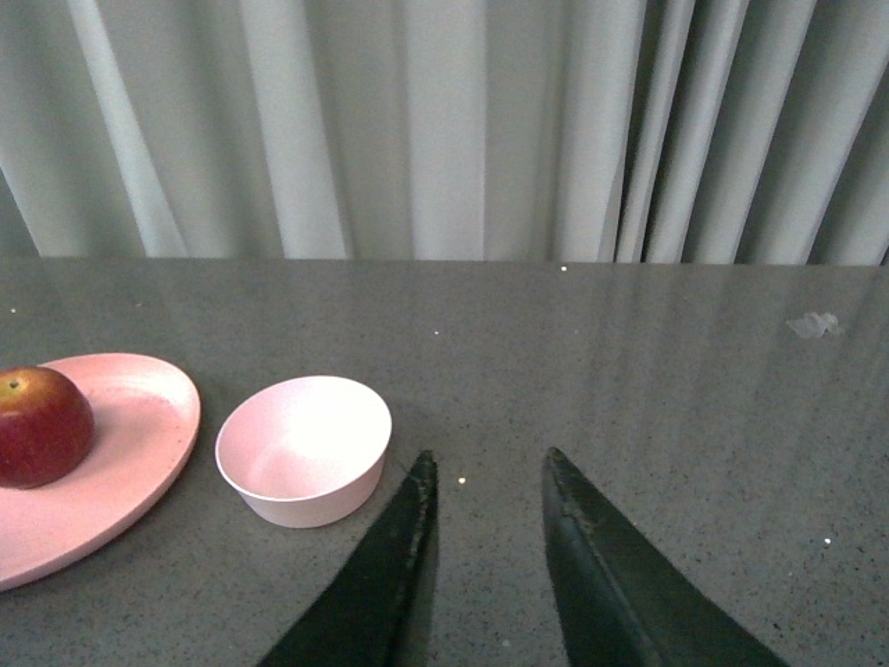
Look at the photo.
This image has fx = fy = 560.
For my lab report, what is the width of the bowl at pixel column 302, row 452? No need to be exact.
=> approx. 121 millimeters
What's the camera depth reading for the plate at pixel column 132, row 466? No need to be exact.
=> approx. 414 millimeters
